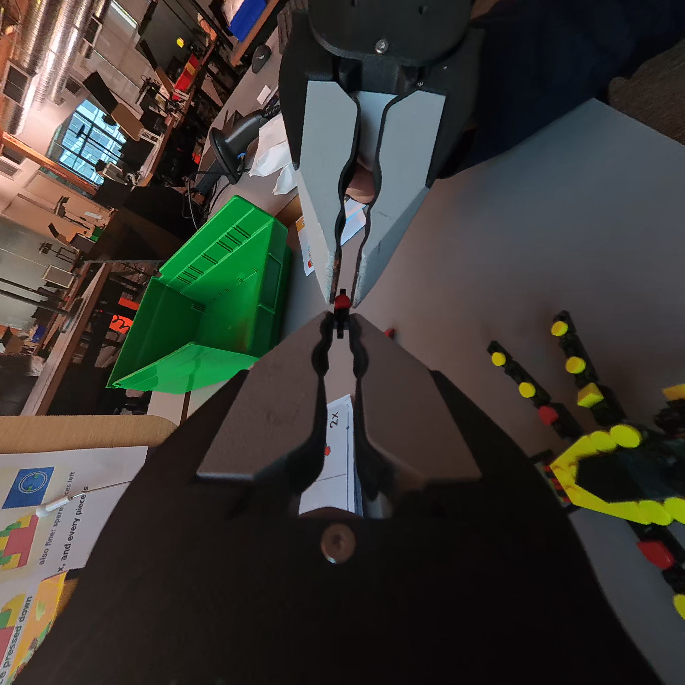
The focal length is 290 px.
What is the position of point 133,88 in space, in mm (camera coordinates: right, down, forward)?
(-3599, -4387, 4960)

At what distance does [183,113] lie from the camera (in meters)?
3.122

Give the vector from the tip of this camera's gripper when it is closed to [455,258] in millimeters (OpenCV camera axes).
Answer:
(94, -55, 88)

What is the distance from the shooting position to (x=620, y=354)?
6.00 inches

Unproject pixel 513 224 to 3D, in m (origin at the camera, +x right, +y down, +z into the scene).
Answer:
(0.130, -0.090, 0.218)

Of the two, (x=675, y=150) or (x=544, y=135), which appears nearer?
(x=675, y=150)

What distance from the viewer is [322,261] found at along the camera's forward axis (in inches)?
5.50

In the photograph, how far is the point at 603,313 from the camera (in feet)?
0.536

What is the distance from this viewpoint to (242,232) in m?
0.413

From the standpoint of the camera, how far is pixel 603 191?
186 mm

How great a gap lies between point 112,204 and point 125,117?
0.794 metres

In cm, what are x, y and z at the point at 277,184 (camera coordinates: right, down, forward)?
(-9.7, -23.7, 43.0)

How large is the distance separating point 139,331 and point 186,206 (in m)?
0.517

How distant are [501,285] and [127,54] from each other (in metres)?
7.536

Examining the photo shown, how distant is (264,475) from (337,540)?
0.071 feet

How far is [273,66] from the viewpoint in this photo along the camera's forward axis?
87.9 cm

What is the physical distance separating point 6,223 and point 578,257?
7887 millimetres

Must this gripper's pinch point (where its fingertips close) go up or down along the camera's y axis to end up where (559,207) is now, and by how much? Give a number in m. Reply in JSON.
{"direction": "up", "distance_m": 0.080}

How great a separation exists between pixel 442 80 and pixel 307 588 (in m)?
0.186

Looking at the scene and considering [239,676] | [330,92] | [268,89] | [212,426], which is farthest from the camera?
[268,89]

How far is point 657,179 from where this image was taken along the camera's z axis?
0.170 m

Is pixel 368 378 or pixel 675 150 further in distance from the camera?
pixel 675 150

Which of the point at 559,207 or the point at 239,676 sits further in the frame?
the point at 559,207

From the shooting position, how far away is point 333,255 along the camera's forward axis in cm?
13.5

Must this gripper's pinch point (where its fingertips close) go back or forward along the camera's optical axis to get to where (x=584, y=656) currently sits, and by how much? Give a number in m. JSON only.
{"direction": "back", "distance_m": 0.114}

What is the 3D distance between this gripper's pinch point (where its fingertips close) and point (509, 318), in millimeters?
122

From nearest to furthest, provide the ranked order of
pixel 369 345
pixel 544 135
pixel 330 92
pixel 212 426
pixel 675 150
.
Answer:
1. pixel 212 426
2. pixel 369 345
3. pixel 330 92
4. pixel 675 150
5. pixel 544 135
